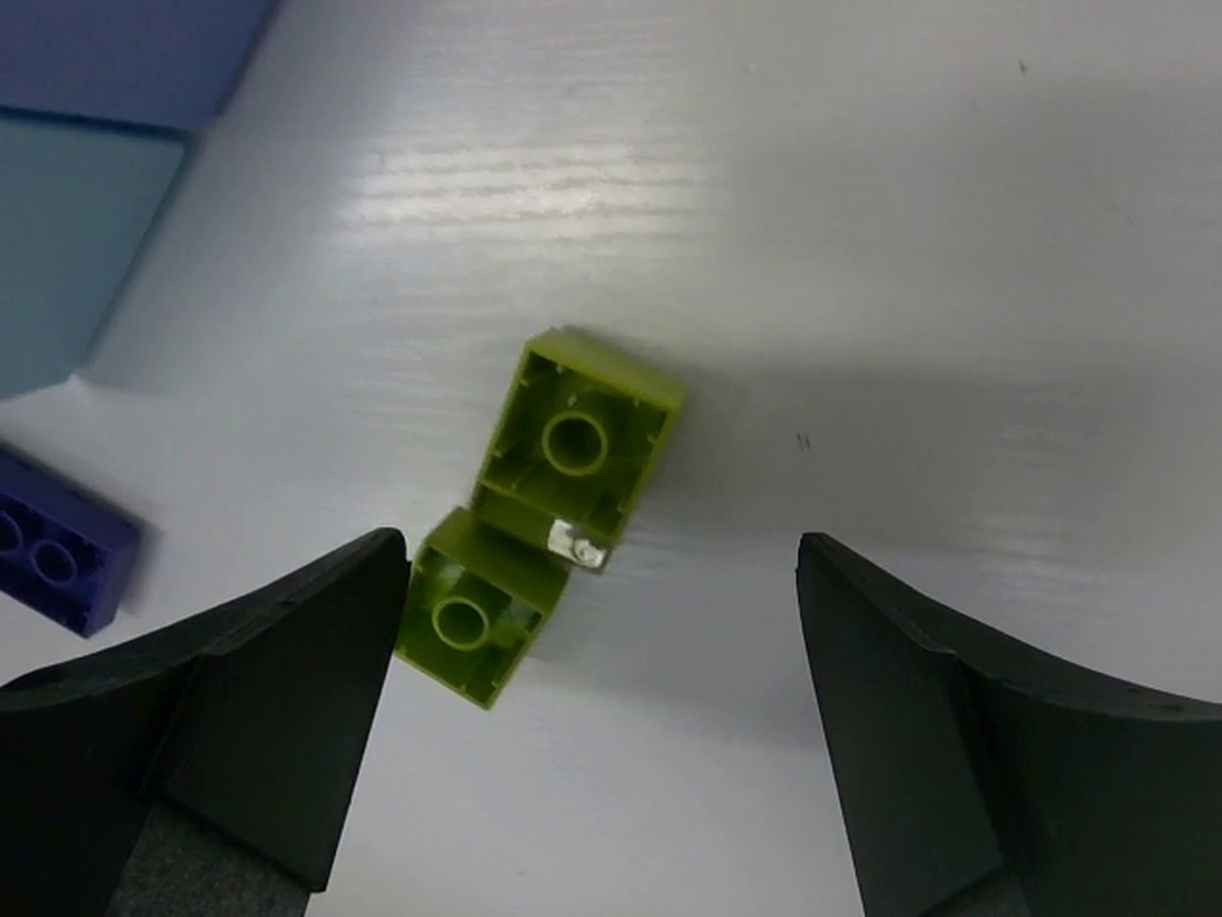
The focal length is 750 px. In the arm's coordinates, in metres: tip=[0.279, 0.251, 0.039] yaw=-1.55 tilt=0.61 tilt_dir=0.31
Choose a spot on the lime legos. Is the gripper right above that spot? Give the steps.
Lime legos: pixel (472, 627)
Where the gripper would land: (602, 542)
Gap right in the picture ≈ -0.032 m
Gap up in the picture ≈ -0.025 m
Picture right, in the arm's axes = (cos(yaw), sin(yaw)) = (cos(-1.55), sin(-1.55)) = (0.021, -1.000)
Picture up, in the arm's axes = (-sin(yaw), cos(yaw)) = (1.000, 0.021)
Move = gap right · picture right + gap up · picture up = -0.032 · (0.021, -1.000) + (-0.025) · (1.000, 0.021) = (-0.026, 0.031) m
Target = tip + move = (0.279, 0.251) + (-0.026, 0.031) = (0.253, 0.282) m
Distance to move = √((-0.026)² + 0.031²) = 0.040 m
Lined up (within 0.02 m)? 0.040 ≥ 0.02, so no
